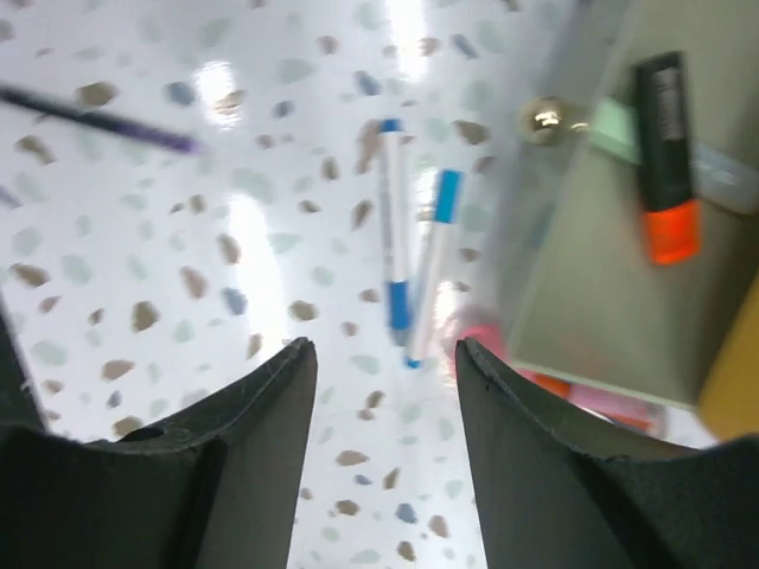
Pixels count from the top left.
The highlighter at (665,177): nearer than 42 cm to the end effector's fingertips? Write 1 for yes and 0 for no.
1

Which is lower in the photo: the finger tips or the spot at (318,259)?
In the photo, the finger tips appear lower than the spot at (318,259).

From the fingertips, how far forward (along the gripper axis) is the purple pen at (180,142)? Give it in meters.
Counting only the direction the gripper points, the purple pen at (180,142) is ahead of the jaw tips by 0.151 m.

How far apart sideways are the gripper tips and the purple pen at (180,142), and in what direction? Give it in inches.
In the left-right direction, the purple pen at (180,142) is displaced from the claw by 4.6 in left.

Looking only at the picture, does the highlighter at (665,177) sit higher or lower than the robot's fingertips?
In the picture, the highlighter at (665,177) appears higher than the robot's fingertips.

